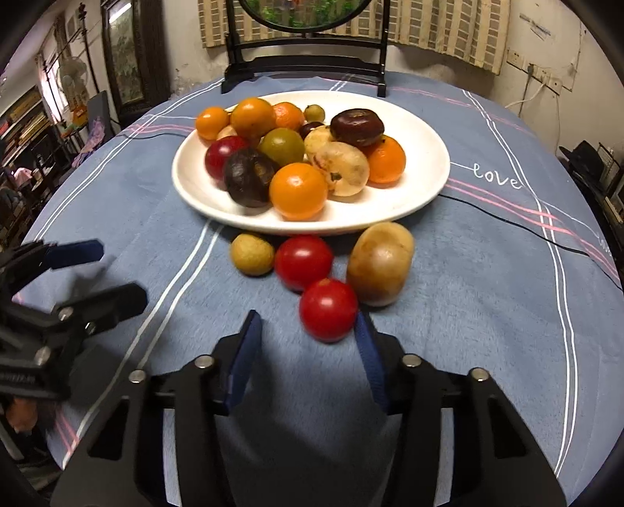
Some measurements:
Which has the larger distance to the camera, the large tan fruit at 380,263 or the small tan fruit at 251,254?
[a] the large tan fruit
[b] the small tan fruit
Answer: [b]
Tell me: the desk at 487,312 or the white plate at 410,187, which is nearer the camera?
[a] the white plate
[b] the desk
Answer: [b]
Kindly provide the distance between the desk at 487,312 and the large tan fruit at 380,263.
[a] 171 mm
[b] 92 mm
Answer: [b]
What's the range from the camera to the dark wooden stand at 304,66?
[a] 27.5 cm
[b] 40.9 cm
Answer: [b]
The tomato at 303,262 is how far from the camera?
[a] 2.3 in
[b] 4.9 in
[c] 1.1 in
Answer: [b]
